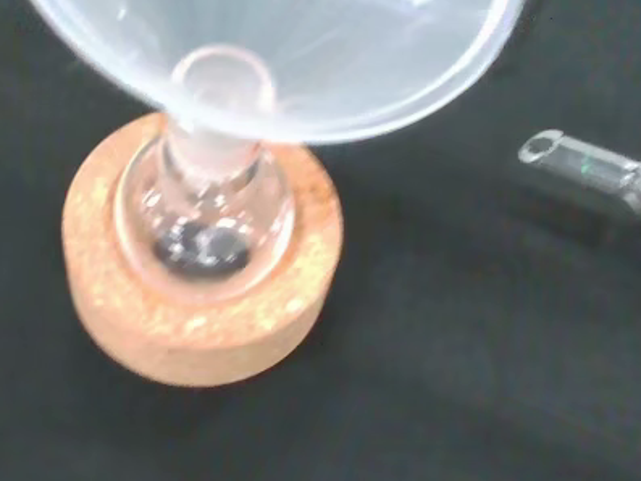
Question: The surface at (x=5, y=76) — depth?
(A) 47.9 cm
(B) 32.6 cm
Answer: B

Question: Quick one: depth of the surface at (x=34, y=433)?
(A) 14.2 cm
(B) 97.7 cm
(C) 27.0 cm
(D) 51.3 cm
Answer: C

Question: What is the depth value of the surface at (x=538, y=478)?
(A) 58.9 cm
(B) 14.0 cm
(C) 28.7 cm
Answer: C

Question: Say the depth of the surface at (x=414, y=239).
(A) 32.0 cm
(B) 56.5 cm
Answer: A

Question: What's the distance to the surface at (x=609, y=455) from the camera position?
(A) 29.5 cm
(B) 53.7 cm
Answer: A

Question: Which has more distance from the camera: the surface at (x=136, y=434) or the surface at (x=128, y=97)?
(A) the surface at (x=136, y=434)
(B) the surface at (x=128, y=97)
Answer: B

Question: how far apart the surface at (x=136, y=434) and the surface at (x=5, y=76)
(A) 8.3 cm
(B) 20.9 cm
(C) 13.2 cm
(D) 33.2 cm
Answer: C

